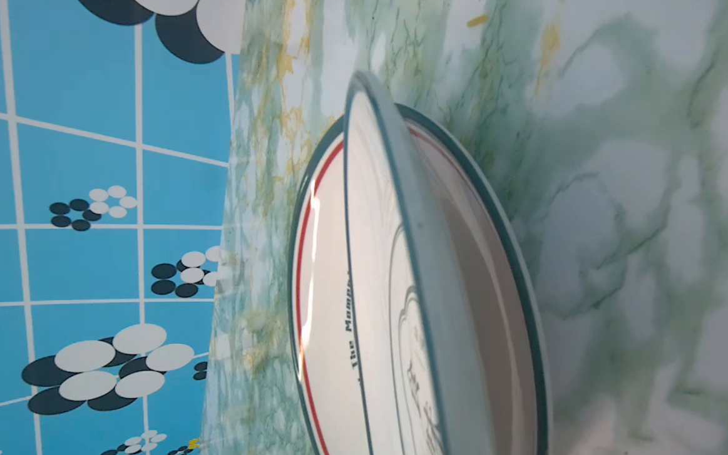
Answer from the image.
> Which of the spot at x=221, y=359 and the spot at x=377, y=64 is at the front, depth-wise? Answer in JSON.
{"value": "spot at x=377, y=64"}
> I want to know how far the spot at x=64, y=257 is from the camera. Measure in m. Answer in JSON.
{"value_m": 0.555}
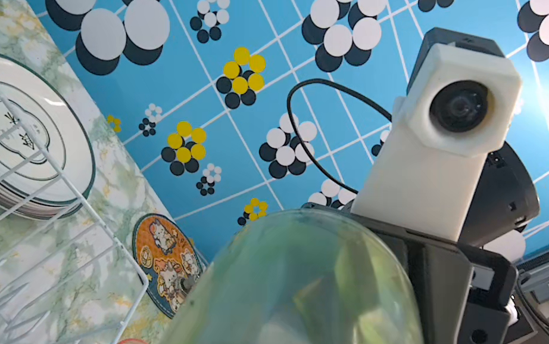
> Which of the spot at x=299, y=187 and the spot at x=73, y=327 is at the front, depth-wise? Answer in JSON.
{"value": "spot at x=73, y=327"}
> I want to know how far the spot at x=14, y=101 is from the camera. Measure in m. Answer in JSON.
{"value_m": 0.462}
